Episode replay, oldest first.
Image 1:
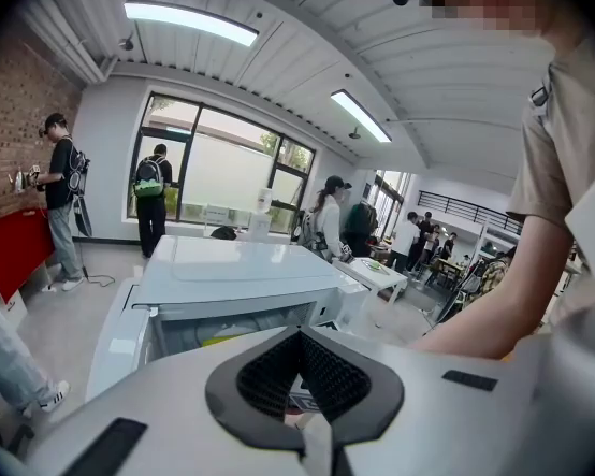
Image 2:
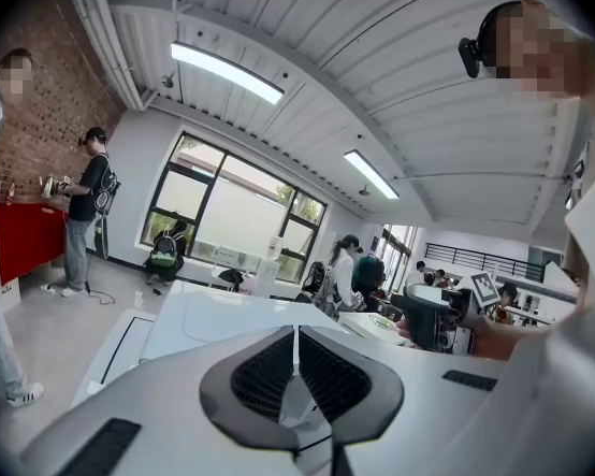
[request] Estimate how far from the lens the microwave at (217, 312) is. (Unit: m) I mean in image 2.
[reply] Approximately 0.28m.
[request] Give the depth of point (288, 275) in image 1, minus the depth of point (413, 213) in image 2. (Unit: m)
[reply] -2.88m.
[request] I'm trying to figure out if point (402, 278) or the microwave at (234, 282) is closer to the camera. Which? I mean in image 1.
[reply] The microwave at (234, 282).
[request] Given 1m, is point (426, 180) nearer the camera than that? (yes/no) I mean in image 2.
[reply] No.
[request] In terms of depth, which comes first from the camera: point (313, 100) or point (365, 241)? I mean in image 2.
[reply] Point (313, 100).
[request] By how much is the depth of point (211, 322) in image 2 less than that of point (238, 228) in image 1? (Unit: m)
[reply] 2.77m.
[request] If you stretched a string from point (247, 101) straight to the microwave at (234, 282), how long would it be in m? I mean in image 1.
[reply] Approximately 3.20m.
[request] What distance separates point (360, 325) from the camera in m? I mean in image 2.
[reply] Approximately 1.30m.
